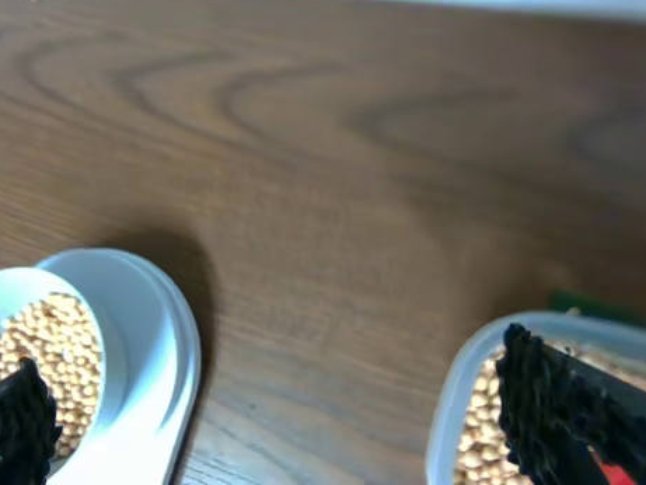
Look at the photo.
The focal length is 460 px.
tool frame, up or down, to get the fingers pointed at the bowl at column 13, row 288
down
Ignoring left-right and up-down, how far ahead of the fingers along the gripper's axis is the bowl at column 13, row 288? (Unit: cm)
16.1 centimeters
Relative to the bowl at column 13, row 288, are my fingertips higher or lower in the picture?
lower
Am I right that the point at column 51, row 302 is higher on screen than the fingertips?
yes
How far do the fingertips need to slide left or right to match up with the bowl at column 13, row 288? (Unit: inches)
left 5.9 inches
